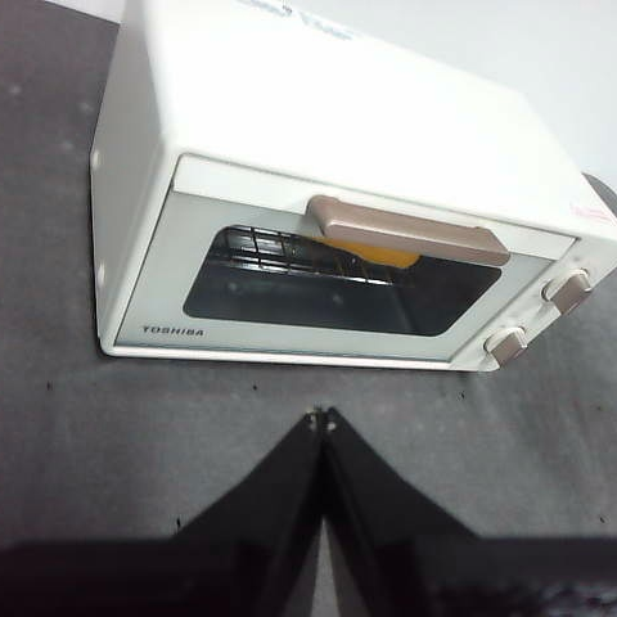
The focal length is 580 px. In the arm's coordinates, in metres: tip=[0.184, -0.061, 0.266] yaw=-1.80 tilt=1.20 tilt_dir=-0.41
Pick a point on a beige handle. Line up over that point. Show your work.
Beige handle: pixel (405, 232)
Going straight down, the gripper lands: below the image
Error right in the image: about 0.076 m
Error up in the image: about 0.192 m
Image right, in the arm's axes = (cos(yaw), sin(yaw)) = (cos(-1.80), sin(-1.80)) = (-0.227, -0.974)
Image up, in the arm's axes = (-sin(yaw), cos(yaw)) = (0.974, -0.227)
Move = error right * image right + error up * image up = 0.076 * (-0.227, -0.974) + 0.192 * (0.974, -0.227) = (0.170, -0.118) m
New position = tip + move = (0.184, -0.061) + (0.170, -0.118) = (0.354, -0.179) m
Length of the move = sqrt(0.170^2 + (-0.118)^2) = 0.207 m
Lined up before moving (within 0.02 m)? 0.207 >= 0.02, so no
